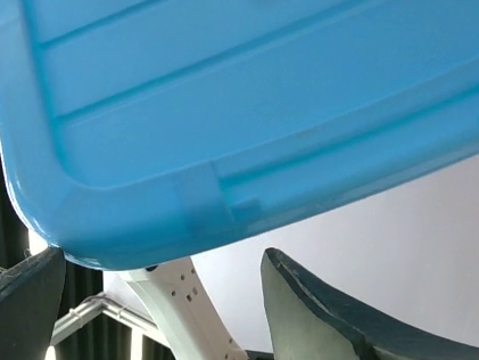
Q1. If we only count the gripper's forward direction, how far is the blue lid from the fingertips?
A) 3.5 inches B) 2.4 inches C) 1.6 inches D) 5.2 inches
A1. C

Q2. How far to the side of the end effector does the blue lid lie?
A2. right by 0.4 inches

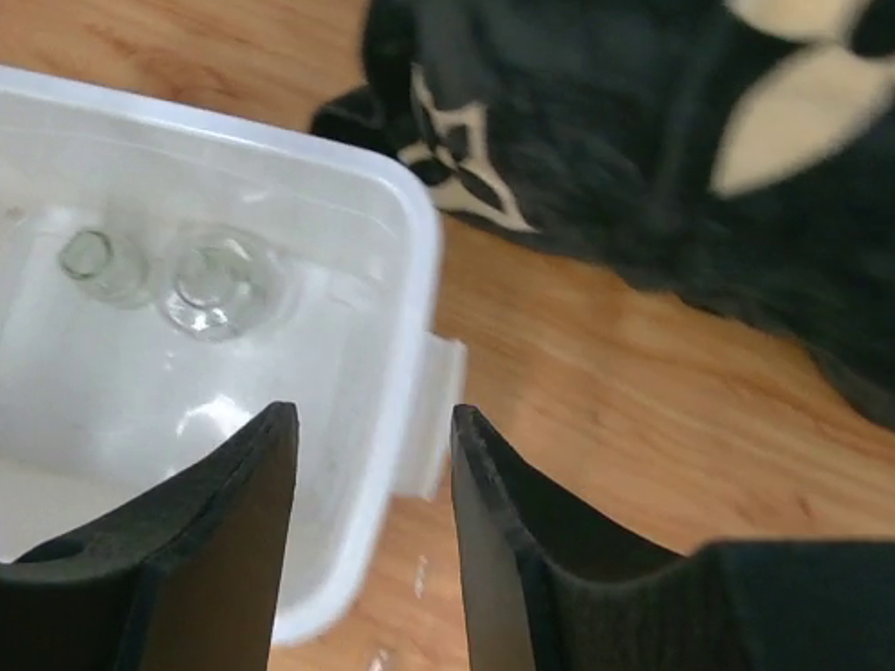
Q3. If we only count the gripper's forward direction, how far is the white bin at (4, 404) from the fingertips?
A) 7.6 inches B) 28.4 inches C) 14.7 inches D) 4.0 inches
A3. A

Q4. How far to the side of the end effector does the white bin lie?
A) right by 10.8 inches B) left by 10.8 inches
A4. B

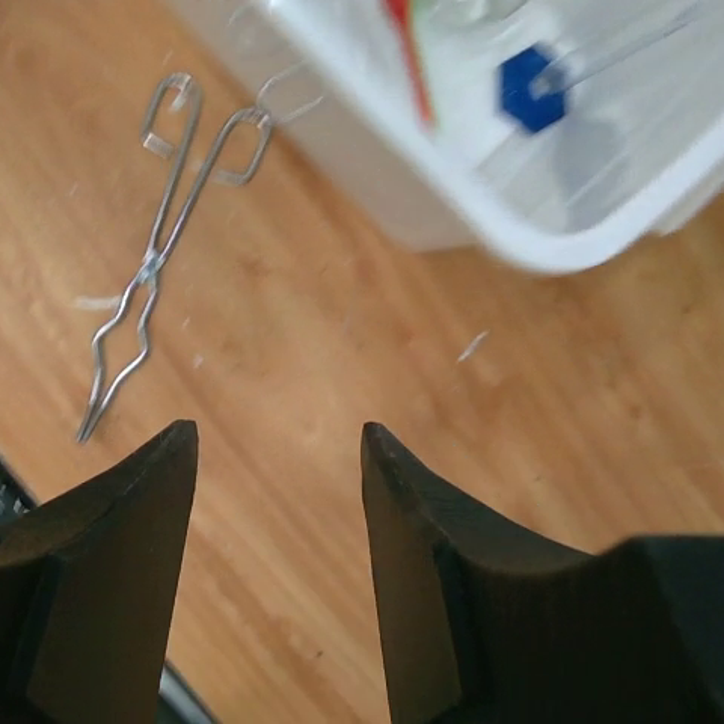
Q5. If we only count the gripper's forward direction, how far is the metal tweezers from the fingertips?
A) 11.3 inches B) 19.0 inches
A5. A

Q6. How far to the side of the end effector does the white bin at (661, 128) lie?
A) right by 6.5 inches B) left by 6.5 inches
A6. A

